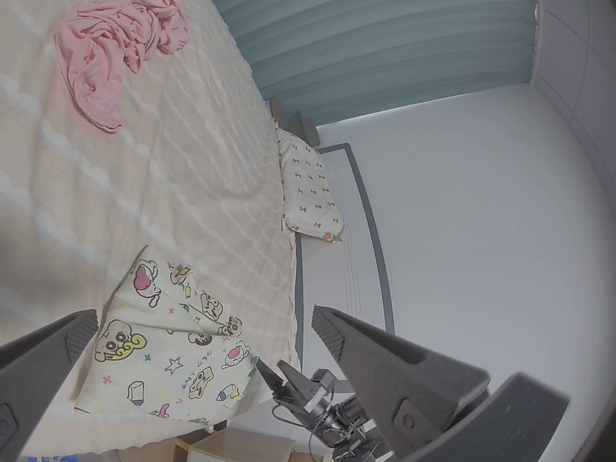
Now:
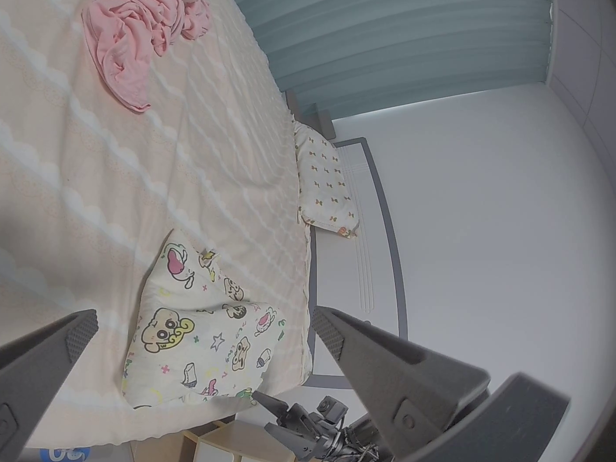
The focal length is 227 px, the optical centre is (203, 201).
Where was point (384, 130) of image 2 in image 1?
[368, 135]
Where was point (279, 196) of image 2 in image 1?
[261, 205]
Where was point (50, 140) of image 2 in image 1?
[22, 165]
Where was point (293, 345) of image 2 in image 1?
[279, 351]
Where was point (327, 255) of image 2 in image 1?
[312, 260]
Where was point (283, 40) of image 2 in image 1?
[268, 49]
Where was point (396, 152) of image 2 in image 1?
[380, 157]
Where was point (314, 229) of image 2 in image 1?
[298, 235]
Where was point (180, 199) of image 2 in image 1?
[153, 215]
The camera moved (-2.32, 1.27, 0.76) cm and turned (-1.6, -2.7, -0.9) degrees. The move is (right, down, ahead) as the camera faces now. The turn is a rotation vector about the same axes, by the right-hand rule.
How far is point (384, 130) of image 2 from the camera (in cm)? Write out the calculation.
In image 1: (368, 135)
Lens distortion: too large to triangulate
Estimated depth ≈ 129.9 cm
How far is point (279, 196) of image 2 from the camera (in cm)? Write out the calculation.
In image 1: (261, 205)
Lens distortion: small
Corrected for the turn = (261, 205) rotated by (1.6, 2.7, 0.9) degrees = (273, 200)
Disparity in x = 273 − 279 = -6 px, too small to triangulate
Estimated depth ≈ 72.0 cm
